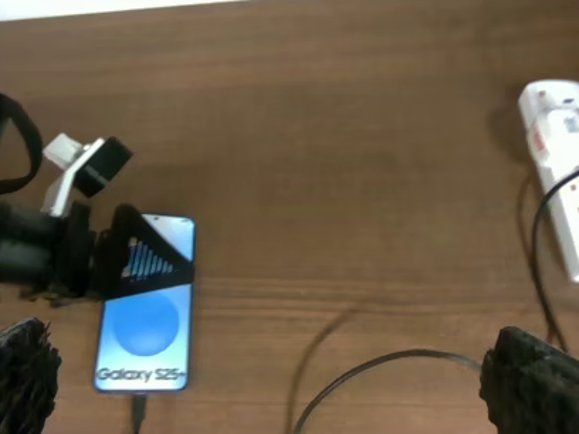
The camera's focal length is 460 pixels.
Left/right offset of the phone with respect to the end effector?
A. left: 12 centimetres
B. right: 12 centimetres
A
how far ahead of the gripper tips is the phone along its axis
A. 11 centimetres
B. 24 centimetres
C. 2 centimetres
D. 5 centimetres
B
